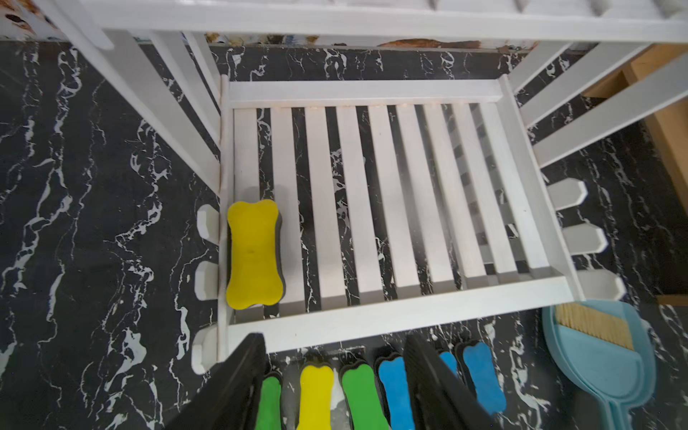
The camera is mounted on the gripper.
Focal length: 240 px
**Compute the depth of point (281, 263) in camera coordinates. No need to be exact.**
19 cm.

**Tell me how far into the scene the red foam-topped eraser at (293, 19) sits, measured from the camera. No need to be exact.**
I can't see the red foam-topped eraser here.

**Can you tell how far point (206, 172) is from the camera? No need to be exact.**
16 cm.

